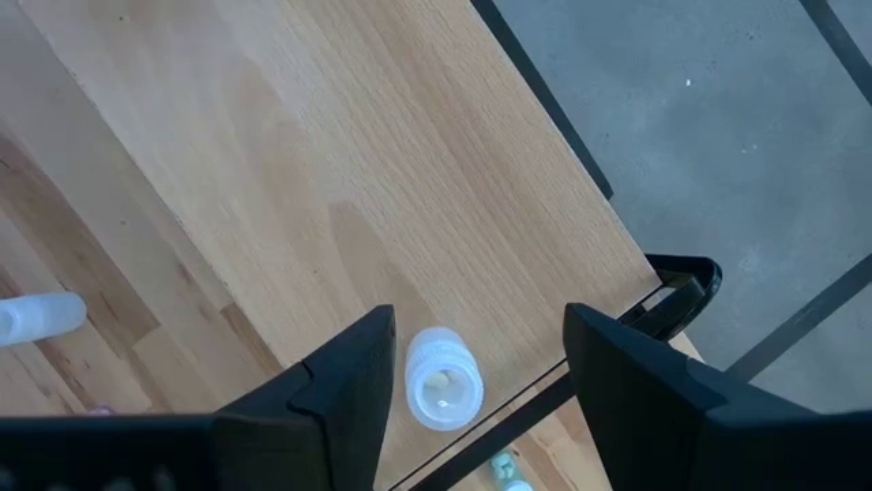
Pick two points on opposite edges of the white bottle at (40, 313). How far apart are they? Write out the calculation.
Physical size ~ 3.1 cm
Edge pixels: (37, 295), (44, 336)
Size in the image = sqrt((44 - 37)**2 + (336 - 295)**2) = 42 px
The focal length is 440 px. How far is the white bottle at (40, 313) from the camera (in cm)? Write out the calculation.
Depth = focal length * physical size / size in the image = 440 * 3.1 / 42 = 32.5 cm
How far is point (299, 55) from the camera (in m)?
0.24
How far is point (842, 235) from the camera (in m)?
1.31
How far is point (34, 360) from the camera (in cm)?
35.7
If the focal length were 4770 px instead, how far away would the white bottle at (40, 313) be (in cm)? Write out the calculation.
Depth = focal length * physical size / size in the image = 4770 * 3.1 / 42 = 352.1 cm
